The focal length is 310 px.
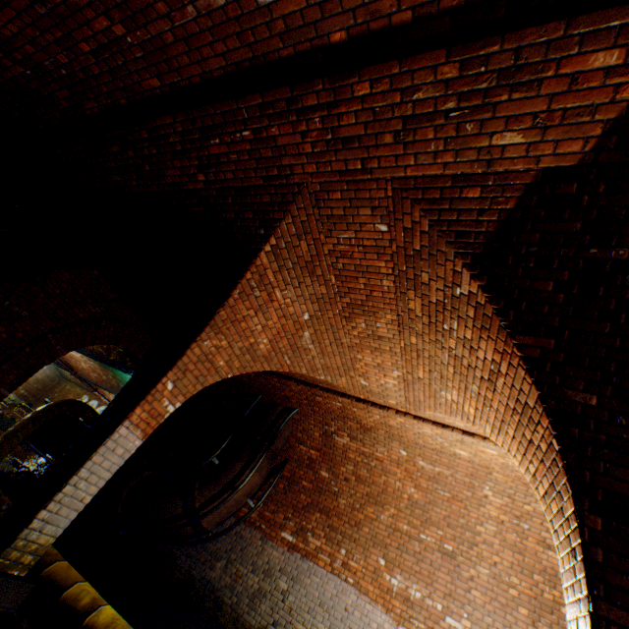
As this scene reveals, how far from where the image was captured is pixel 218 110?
3119 millimetres

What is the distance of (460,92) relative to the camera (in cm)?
217

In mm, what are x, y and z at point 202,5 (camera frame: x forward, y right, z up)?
(2451, -869, 2409)

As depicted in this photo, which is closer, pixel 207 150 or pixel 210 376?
pixel 207 150

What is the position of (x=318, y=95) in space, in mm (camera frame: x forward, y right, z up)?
(2602, 37, 1809)

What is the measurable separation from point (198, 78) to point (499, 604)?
876cm

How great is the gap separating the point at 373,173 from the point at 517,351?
78.2 inches

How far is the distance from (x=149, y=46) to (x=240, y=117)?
101 centimetres

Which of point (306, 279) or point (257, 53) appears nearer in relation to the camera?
point (257, 53)

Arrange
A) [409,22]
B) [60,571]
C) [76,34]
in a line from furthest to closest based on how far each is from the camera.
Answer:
[60,571] > [76,34] > [409,22]

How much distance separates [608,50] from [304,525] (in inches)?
328

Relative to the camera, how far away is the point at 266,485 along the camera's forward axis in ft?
25.6

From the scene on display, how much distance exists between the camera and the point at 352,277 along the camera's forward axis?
157 inches

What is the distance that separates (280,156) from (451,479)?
6273mm

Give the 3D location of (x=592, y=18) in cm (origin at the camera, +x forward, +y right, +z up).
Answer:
(170, 150, 160)

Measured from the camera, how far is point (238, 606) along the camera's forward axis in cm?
630

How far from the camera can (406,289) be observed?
3.67m

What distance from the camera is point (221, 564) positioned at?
690cm

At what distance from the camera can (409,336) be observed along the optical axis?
13.8 ft

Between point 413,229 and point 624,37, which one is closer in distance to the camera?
point 624,37

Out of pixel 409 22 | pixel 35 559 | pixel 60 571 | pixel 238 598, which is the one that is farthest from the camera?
pixel 238 598

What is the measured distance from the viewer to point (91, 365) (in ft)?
61.4

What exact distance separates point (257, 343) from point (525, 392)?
3.52 metres
